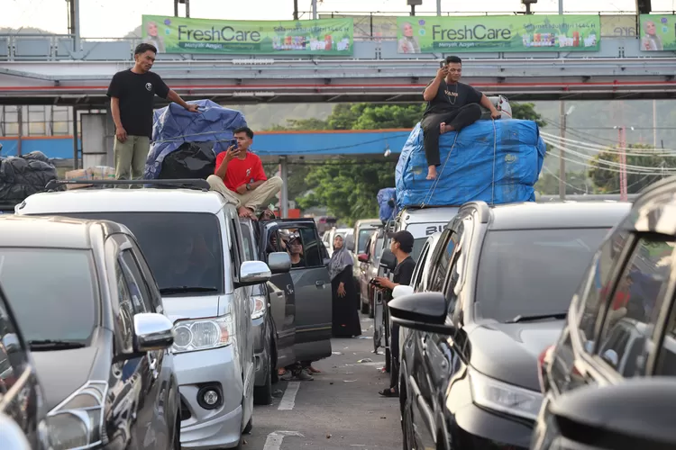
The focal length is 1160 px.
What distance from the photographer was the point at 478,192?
1334cm

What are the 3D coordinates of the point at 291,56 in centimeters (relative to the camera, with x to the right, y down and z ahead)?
(-158, -576, 3962)

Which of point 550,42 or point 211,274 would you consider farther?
point 550,42

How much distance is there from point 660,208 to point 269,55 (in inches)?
1470

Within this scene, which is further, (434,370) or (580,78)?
(580,78)

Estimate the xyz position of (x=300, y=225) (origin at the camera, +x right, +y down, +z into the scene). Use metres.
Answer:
(-0.48, 0.01, 15.02)

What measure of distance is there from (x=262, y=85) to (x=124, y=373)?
93.8ft

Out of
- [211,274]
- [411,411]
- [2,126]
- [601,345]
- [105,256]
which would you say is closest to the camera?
[601,345]

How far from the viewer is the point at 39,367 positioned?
444 cm

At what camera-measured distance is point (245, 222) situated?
1226 centimetres

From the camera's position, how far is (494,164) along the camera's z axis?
13.5m

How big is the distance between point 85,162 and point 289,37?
40.2ft

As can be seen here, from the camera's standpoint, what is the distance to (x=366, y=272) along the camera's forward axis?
87.4 feet

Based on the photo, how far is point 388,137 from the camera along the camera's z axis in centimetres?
5378

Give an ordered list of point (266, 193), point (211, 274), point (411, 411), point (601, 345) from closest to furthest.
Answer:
point (601, 345)
point (411, 411)
point (211, 274)
point (266, 193)

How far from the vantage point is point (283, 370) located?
1452cm

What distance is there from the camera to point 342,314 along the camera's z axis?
19.4m

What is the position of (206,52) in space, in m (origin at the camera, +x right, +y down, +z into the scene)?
(-4.38, -5.76, 38.84)

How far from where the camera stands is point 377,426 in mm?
10172

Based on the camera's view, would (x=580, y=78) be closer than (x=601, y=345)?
No

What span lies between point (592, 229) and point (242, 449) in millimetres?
3929

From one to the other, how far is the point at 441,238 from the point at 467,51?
33671 millimetres

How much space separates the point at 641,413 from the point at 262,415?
367 inches
